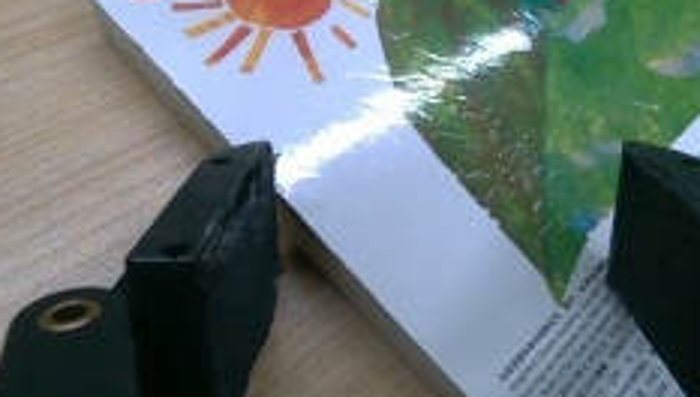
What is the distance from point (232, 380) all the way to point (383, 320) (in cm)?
3.7

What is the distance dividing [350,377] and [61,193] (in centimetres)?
5.8

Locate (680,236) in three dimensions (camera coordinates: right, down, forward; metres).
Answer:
(0.039, 0.004, 0.076)

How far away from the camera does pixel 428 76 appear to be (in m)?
0.12

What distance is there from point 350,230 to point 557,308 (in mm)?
36

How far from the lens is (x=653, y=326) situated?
8.3cm

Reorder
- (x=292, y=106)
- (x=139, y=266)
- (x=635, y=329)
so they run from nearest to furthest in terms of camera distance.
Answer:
(x=139, y=266) < (x=635, y=329) < (x=292, y=106)

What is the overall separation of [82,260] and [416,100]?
0.06 metres

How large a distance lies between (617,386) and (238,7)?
9.5 cm

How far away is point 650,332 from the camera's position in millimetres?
84

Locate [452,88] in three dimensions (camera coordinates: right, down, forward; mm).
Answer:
(18, -19, 114)

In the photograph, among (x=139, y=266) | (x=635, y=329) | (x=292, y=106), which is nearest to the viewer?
(x=139, y=266)

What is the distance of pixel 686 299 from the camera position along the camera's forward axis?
0.07 m

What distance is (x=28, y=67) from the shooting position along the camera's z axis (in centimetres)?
12.5

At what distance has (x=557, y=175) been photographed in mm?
104

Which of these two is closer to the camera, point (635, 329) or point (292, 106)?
point (635, 329)

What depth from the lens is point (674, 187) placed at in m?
0.08

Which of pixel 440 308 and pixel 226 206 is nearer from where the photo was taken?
pixel 226 206

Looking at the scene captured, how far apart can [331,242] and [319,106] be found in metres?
0.03

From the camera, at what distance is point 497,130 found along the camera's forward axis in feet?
0.39

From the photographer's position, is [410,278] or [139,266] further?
[410,278]

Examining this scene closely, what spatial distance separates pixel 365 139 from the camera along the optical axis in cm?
11.8

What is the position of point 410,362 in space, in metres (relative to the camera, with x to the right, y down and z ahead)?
(0.010, 0.027, 0.108)
